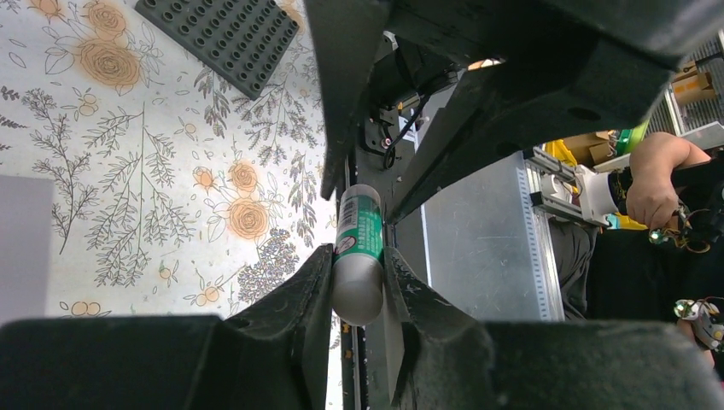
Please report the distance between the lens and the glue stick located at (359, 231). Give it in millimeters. I'd estimate 142 millimeters.
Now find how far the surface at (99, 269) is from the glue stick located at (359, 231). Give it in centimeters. ~23.2 centimeters
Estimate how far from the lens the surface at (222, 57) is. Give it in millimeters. 364 millimeters or so.
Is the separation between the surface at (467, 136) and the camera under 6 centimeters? Nope
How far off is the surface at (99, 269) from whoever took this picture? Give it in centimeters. It's roughly 26.7 centimeters from the lens.
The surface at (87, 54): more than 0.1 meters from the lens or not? Yep
